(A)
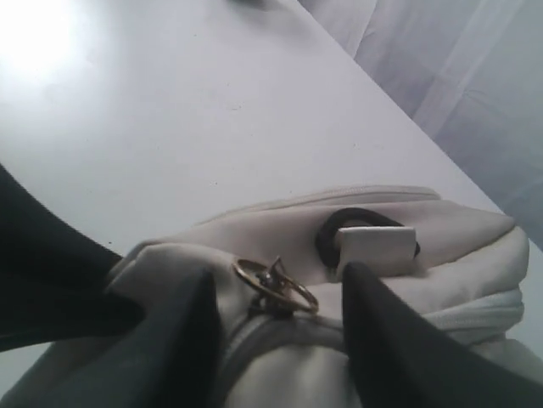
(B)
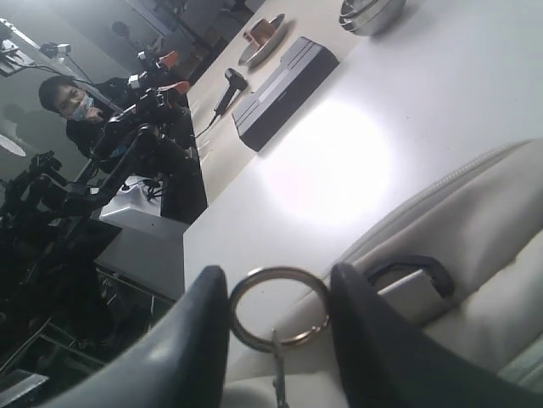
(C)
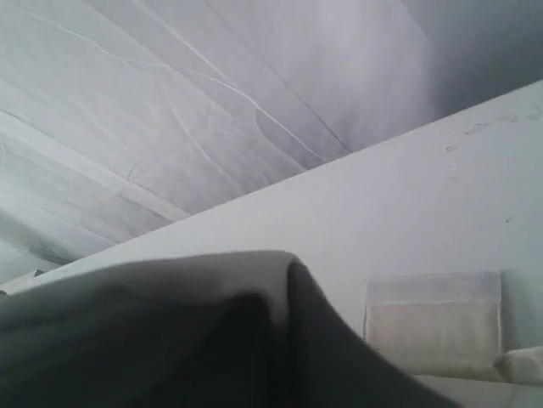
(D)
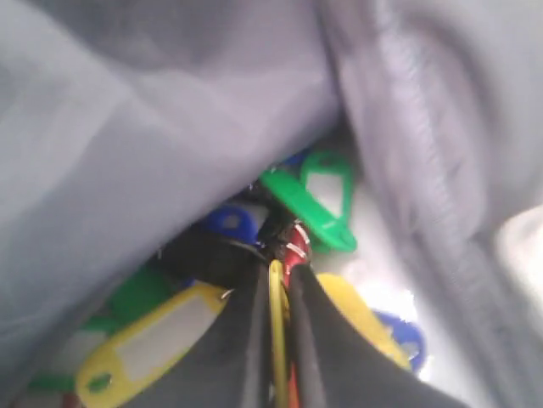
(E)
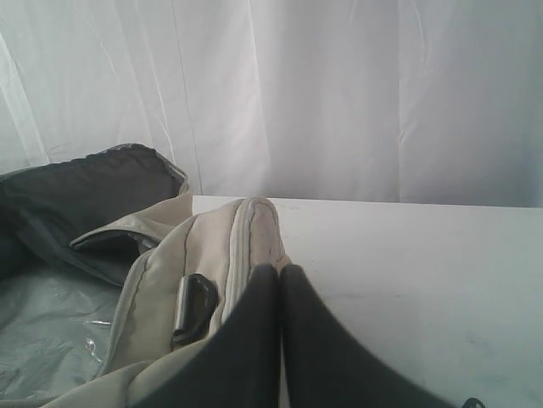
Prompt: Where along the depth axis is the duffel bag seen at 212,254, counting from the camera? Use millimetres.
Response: approx. 300 mm

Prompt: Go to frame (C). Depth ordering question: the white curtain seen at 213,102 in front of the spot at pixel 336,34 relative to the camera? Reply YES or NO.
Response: NO

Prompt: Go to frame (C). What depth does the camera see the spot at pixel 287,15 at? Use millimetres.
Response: approx. 453 mm

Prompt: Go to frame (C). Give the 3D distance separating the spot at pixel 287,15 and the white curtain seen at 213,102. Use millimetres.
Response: approx. 176 mm

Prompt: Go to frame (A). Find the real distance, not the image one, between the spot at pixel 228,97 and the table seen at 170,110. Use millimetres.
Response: approx. 95 mm

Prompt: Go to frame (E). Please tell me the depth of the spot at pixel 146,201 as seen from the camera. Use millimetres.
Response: approx. 552 mm

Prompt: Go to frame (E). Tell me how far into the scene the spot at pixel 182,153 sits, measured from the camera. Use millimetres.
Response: approx. 917 mm

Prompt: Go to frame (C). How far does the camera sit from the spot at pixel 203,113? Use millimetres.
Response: approx. 607 mm

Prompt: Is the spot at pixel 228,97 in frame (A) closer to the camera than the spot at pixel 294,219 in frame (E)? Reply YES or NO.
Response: YES

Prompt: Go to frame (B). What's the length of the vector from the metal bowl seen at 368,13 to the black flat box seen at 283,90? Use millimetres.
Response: approx. 238 mm

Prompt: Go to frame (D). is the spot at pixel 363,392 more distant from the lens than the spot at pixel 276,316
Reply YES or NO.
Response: NO

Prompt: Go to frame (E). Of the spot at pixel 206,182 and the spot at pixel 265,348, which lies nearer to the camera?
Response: the spot at pixel 265,348

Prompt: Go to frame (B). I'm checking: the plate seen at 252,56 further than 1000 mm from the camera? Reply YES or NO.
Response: YES

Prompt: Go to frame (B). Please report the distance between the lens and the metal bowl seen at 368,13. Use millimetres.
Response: approx. 803 mm

